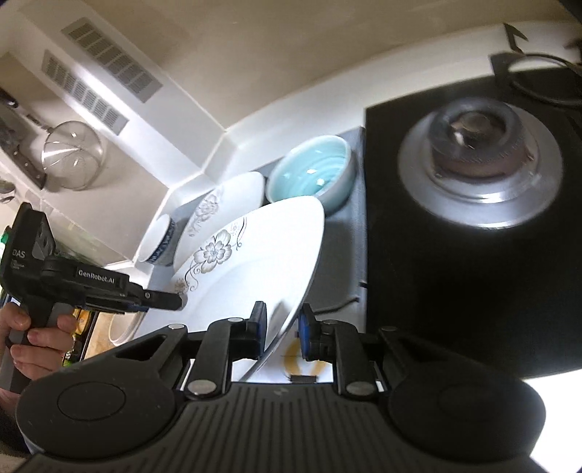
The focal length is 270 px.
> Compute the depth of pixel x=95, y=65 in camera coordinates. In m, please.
0.360 m.
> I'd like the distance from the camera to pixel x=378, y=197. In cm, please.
27.9 cm.
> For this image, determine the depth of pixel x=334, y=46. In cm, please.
38.6 cm.
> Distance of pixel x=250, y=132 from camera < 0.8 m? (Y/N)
Y.
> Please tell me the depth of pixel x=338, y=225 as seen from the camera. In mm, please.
293 mm.
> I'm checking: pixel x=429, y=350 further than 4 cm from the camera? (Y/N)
Y.
